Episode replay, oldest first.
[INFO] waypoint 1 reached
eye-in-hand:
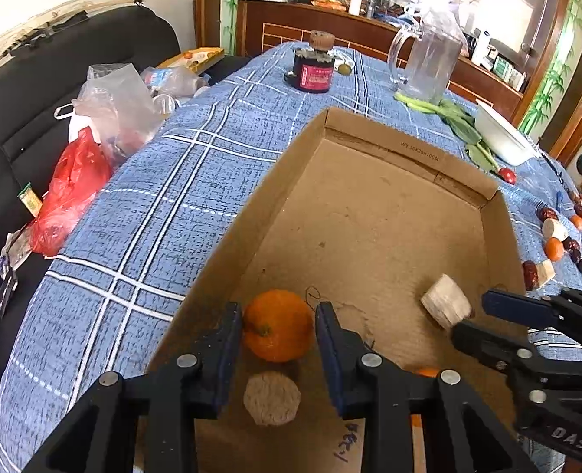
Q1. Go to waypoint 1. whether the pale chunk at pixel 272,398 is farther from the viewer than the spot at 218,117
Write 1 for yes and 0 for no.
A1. 0

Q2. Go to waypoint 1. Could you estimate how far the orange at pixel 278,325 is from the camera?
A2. 11.3 centimetres.

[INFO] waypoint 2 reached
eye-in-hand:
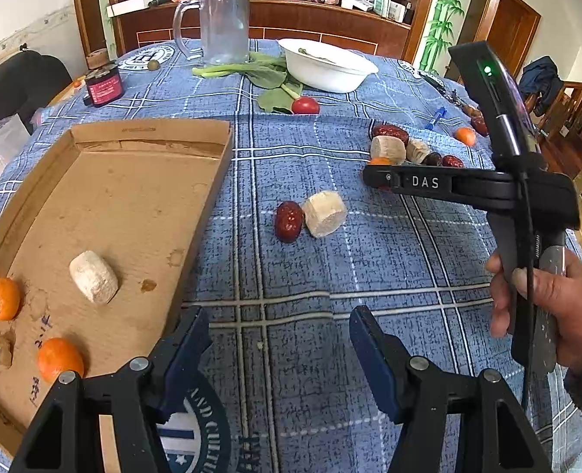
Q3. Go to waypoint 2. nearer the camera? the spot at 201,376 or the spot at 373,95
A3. The spot at 201,376 sits closer.

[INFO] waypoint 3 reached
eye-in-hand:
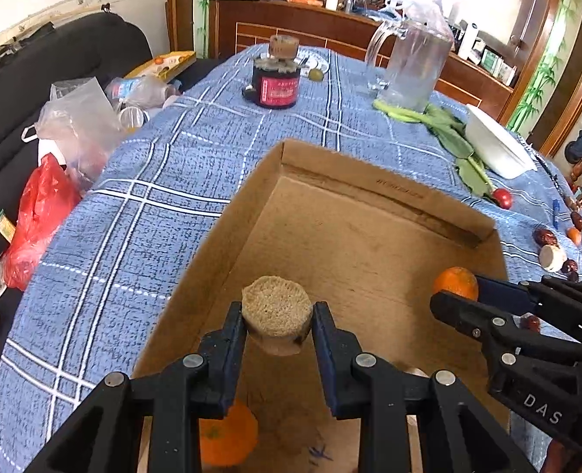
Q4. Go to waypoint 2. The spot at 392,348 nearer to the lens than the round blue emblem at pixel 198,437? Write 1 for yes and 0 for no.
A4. 1

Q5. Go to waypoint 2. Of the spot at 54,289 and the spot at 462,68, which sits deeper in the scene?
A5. I'd go with the spot at 54,289.

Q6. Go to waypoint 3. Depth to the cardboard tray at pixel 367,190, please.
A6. 21.2 centimetres.

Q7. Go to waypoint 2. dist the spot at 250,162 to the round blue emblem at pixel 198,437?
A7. Around 22.8 centimetres.

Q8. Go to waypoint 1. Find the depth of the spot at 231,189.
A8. Roughly 20.7 centimetres from the viewpoint.

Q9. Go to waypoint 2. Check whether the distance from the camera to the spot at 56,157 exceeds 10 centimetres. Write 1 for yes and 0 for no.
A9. 1

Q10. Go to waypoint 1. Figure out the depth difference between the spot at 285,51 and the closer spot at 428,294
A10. 29.0 centimetres more distance.

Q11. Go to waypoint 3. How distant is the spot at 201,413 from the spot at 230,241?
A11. roughly 11.3 centimetres

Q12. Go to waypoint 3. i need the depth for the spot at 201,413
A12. About 6.1 centimetres.

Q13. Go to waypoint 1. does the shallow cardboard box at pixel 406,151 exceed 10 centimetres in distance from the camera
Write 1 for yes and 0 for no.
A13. 1

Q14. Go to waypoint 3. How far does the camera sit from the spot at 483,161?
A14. Depth: 31.0 centimetres.

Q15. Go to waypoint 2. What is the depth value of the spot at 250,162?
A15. Around 24.4 centimetres.

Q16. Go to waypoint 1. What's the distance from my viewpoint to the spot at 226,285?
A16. The camera is 14.6 centimetres from the spot at 226,285.

